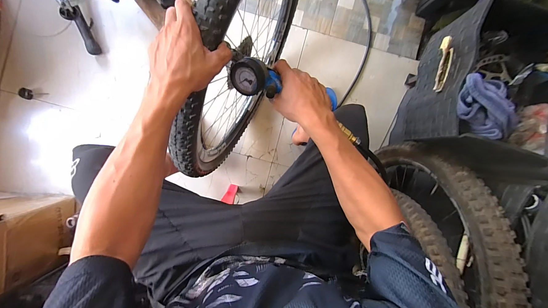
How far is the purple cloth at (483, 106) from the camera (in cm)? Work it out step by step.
Endpoints: (479, 73), (479, 136)
Real span ≈ 12.5 cm
Apparent span = 136 - 73 = 63 px
Focal length ≈ 240 px
Depth = focal length * real span / apparent span = 240 * 12.5 / 63 = 47.6 cm
